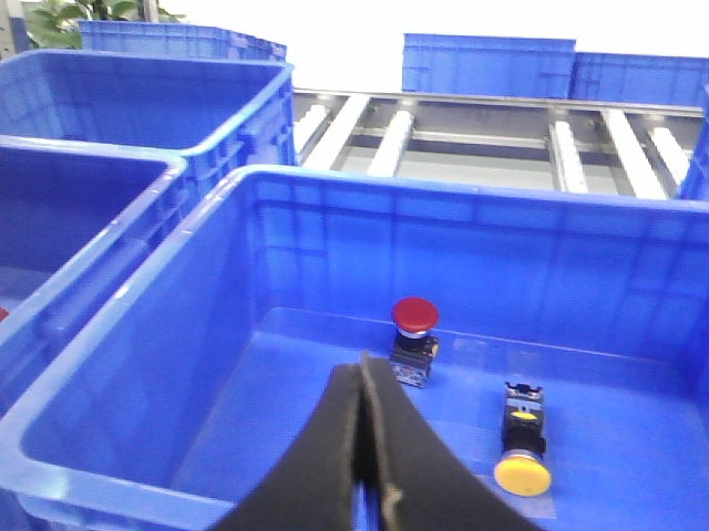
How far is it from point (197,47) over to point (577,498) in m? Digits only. 1.230
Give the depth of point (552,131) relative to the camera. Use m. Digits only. 0.906
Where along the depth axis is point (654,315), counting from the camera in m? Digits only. 0.452
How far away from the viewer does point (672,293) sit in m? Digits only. 0.437
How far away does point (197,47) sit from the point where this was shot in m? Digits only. 1.277
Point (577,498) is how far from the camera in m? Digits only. 0.379
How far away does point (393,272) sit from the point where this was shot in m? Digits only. 0.488
